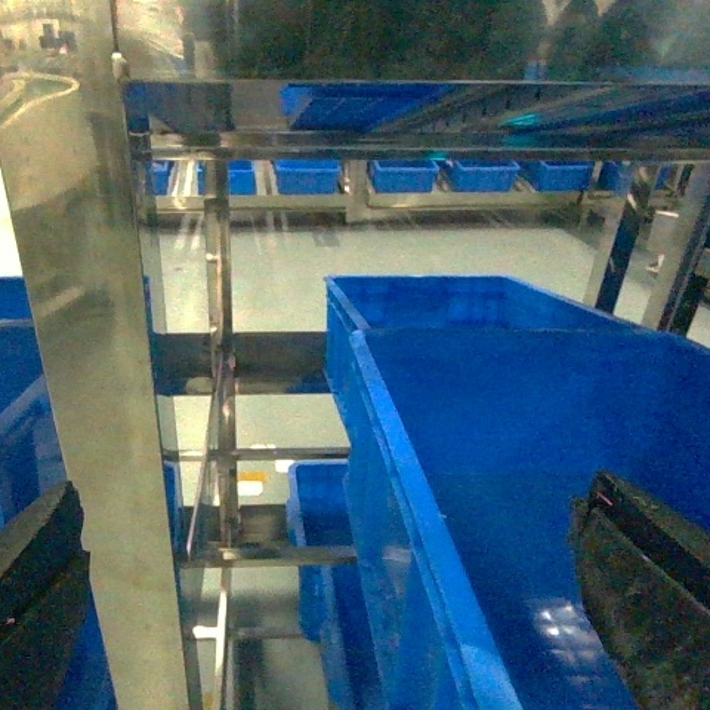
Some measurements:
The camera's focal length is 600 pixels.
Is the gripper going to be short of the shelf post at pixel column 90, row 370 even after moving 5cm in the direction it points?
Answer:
yes
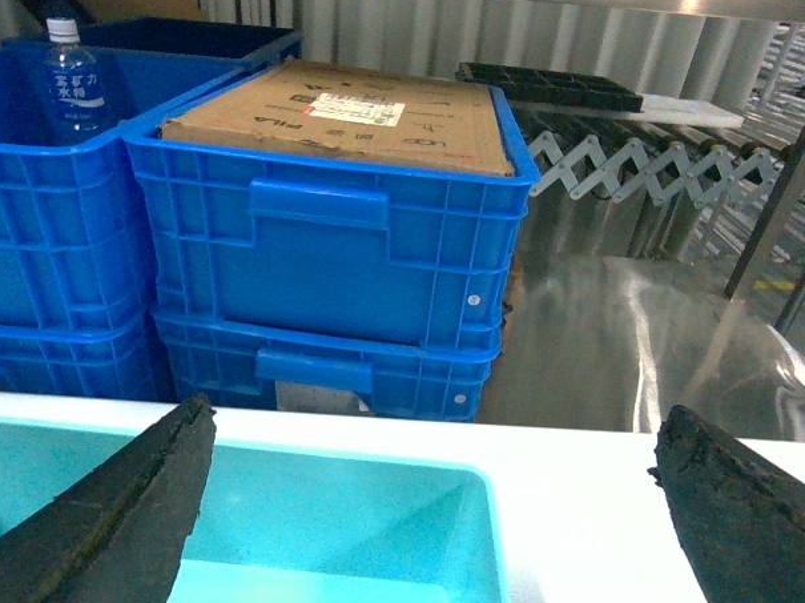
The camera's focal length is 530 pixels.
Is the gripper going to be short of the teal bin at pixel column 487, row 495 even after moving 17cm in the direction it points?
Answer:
no
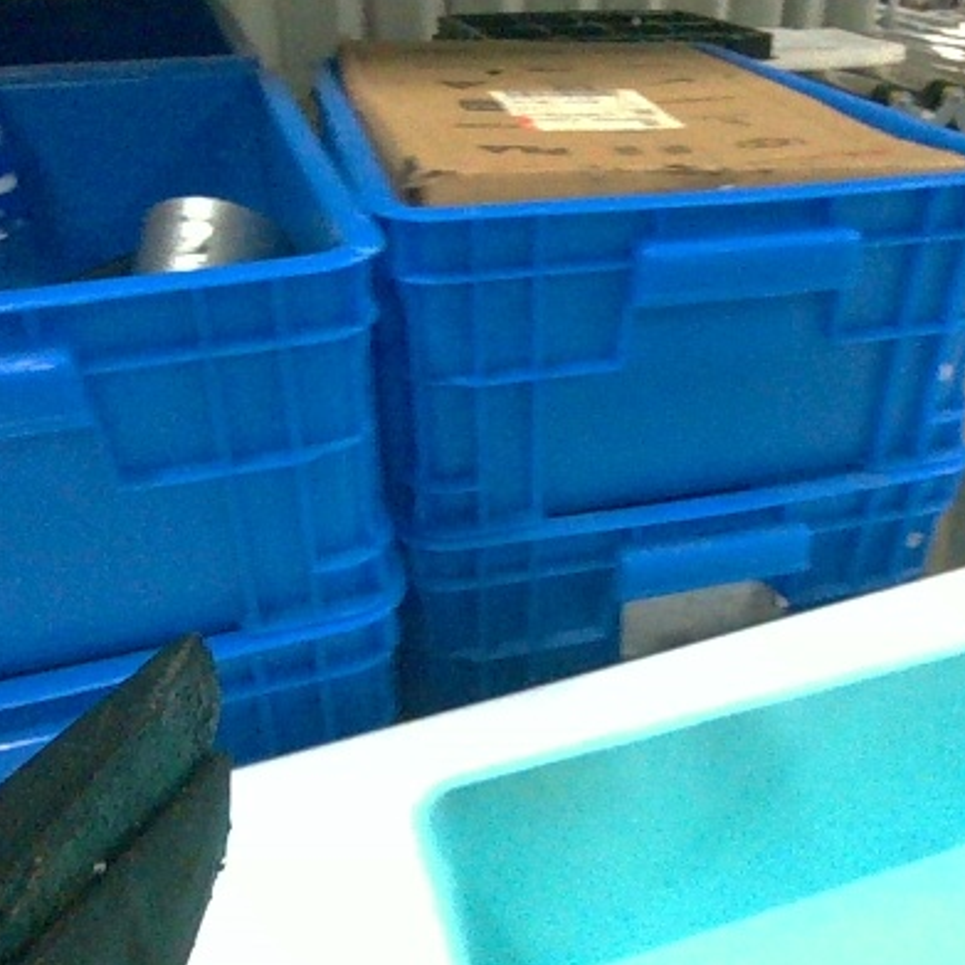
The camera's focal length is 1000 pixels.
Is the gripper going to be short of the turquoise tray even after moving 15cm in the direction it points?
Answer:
no
